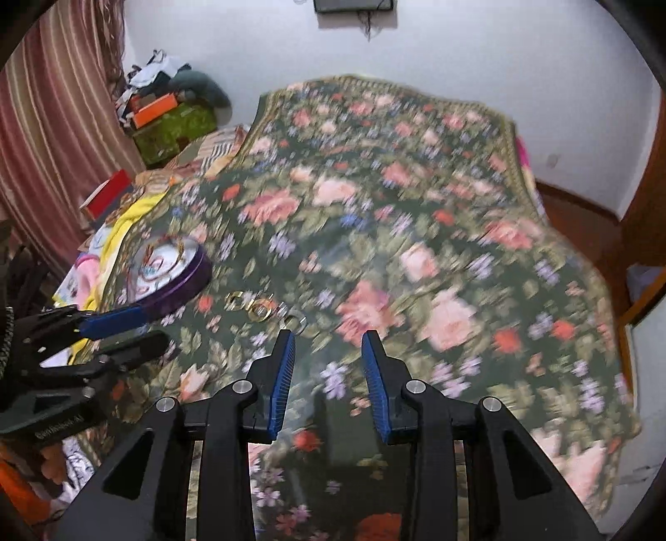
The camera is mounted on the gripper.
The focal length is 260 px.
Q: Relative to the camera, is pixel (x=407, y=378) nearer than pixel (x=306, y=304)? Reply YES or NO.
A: YES
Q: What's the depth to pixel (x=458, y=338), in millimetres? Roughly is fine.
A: about 156 millimetres
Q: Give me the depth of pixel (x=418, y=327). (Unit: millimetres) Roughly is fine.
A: about 181 millimetres
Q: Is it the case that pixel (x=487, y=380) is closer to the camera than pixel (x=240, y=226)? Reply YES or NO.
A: YES
